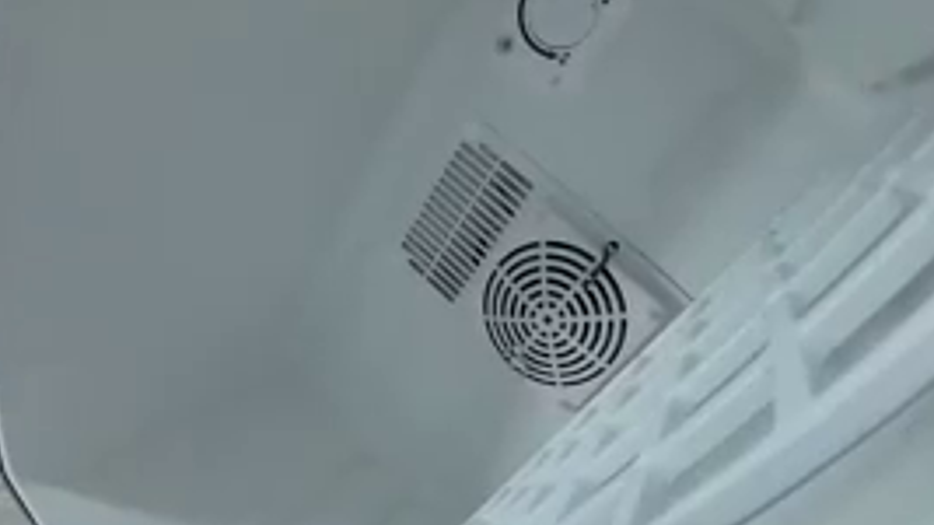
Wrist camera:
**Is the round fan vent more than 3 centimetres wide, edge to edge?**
yes

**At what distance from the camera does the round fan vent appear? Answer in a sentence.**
Looking through the camera, the round fan vent is about 26.3 centimetres away.

